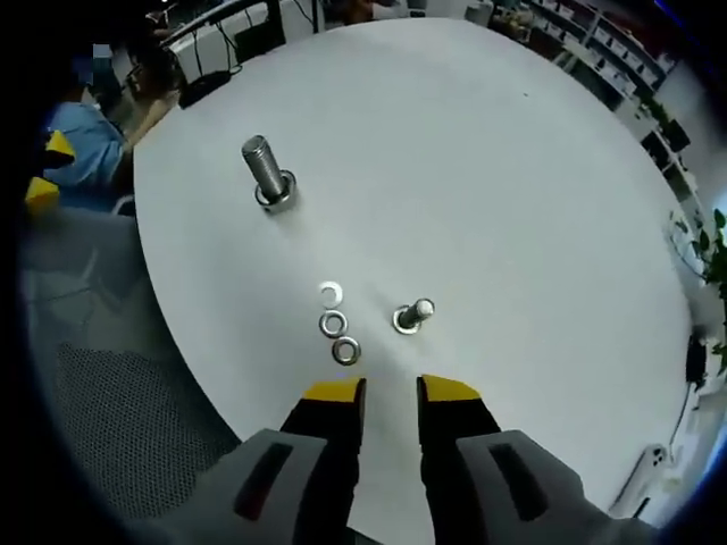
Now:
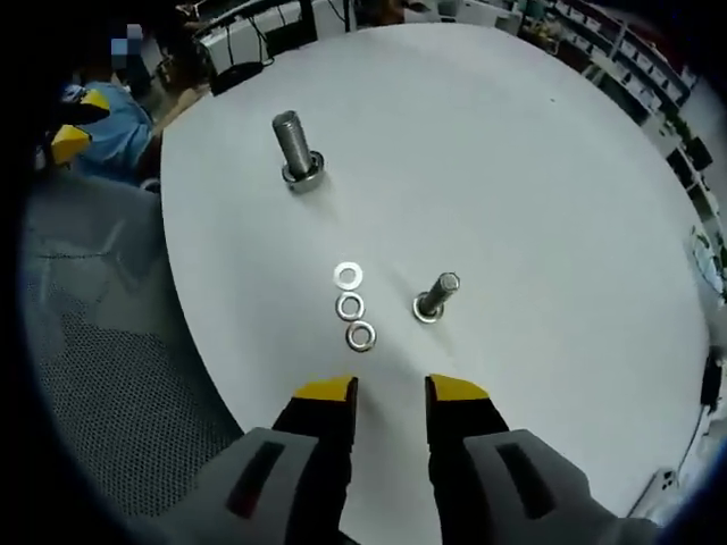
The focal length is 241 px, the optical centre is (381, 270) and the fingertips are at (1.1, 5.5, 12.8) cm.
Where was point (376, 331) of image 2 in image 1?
[360, 346]
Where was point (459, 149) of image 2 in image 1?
[431, 155]
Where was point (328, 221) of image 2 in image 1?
[305, 241]
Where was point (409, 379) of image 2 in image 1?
[395, 387]
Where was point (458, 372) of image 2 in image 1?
[447, 373]
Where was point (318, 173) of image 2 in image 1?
[291, 192]
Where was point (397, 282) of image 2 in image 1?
[376, 297]
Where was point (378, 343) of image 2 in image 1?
[363, 356]
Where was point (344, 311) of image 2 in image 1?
[328, 329]
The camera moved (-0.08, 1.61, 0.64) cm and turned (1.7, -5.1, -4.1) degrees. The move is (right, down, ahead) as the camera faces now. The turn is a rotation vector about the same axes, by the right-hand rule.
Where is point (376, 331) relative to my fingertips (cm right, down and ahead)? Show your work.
In image 1: (360, 346)
Lens distortion: small
Corrected for the turn = (360, 346) rotated by (-1.7, 5.1, 4.1) degrees = (376, 353)
Shift in y = 353 - 331 = 22 px
Pixels from centre = 353 - 270 = 83 px
Depth = (focal length * move down - pixels from centre * move ahead) / shift = (241 * 1.61 - 83 * 0.64) / 22 = (388.01 - 53.12) / 22 = 334.89 / 22 = 15.2 cm
Right of the camera: about -0.3 cm
Down from the camera: about 4.0 cm
From the fingertips = (right, down, depth) - fingertips = (-0.3, 4.0, 15.2) - (1.1, 5.5, 12.8) = (-1.4, -1.5, 2.4) cm
Between the fingers? no
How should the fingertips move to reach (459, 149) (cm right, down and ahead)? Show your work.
In image 1: (431, 155)
Lens distortion: too large to triangulate
Depth by eye: about 20.1 cm
Right of the camera: about 7.5 cm
Down from the camera: about -11.7 cm
From the fingertips = (right, down, depth) - fingertips = (7.5, -11.7, 20.1) - (1.1, 5.5, 12.8) = (6.4, -17.2, 7.3) cm
Between the fingers? no
